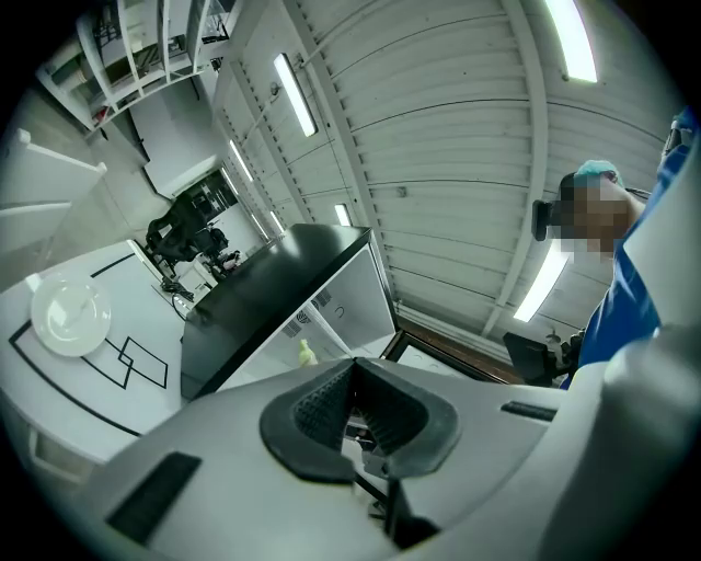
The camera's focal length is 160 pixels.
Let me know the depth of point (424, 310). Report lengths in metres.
3.26

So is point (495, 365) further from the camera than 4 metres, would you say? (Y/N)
N

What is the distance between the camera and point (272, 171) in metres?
3.27

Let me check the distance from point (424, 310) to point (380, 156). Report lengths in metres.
2.89

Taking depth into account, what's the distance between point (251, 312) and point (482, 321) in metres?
3.20

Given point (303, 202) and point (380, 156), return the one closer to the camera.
point (380, 156)

